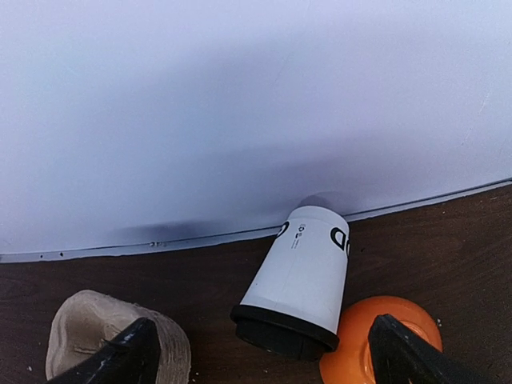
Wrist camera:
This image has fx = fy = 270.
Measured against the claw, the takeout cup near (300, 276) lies right.
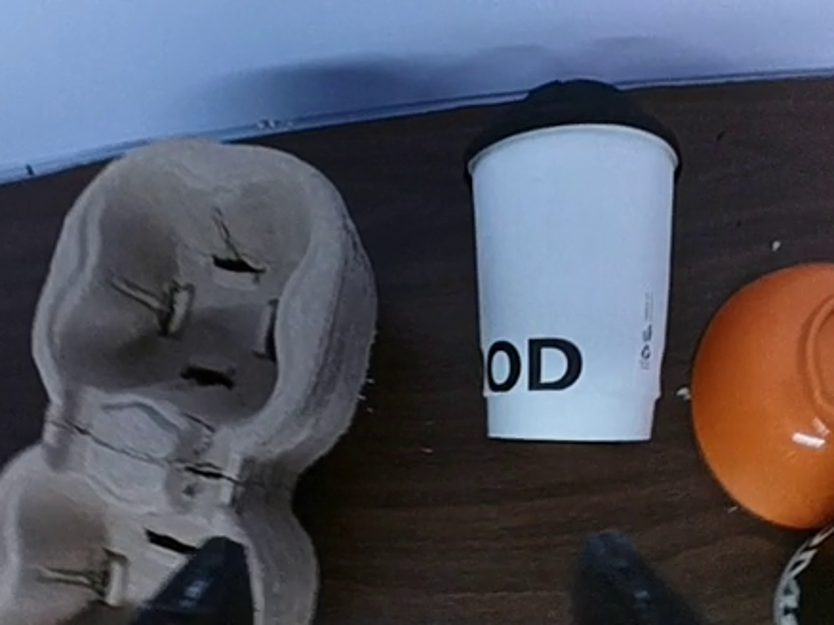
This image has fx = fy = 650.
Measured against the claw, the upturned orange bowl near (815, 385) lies right.
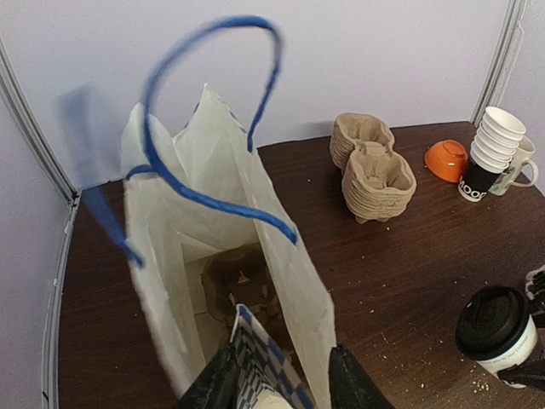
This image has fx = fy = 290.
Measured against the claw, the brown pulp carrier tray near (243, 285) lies left.
